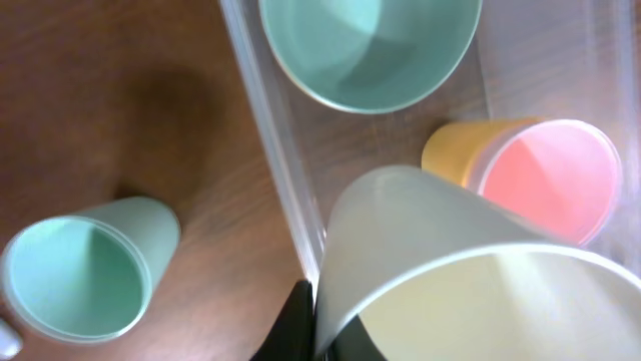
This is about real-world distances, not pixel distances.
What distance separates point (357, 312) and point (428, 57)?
0.625 ft

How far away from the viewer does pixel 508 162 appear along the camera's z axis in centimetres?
19.8

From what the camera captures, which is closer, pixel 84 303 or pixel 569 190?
pixel 569 190

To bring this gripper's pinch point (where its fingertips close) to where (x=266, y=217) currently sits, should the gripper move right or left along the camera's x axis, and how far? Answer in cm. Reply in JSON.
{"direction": "left", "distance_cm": 4.5}

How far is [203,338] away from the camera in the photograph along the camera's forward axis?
28.9 cm

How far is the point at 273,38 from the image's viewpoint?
6.94 inches

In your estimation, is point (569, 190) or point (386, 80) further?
point (386, 80)

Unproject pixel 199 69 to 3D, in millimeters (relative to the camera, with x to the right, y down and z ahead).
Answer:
(-92, -84, 243)

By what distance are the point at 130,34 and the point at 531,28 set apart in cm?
30.3

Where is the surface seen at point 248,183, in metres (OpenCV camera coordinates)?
(-0.059, 0.001, 0.262)

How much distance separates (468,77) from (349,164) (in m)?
0.116

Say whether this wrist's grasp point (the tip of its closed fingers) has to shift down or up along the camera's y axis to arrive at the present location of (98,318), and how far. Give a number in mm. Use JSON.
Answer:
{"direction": "down", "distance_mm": 53}

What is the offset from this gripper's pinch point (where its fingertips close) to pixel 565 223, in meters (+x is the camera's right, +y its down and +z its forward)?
(0.141, -0.010, 0.090)

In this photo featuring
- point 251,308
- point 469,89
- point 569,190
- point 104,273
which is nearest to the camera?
point 569,190

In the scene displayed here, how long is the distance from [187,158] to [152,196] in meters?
0.043

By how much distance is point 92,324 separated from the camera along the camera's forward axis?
0.656ft

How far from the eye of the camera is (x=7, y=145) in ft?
0.806

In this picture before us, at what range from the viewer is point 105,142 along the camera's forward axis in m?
0.249

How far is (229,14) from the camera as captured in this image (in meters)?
0.234

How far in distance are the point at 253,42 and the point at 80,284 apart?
207 mm

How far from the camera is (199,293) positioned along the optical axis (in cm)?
28.0

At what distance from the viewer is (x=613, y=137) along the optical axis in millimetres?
274

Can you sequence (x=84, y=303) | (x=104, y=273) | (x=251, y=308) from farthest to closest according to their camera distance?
(x=251, y=308) > (x=104, y=273) > (x=84, y=303)

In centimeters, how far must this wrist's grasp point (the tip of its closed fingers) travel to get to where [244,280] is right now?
20.3

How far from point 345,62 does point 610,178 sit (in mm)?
169

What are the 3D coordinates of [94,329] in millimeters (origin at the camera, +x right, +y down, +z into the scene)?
(-140, 91, 197)

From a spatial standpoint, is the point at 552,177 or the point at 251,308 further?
the point at 251,308
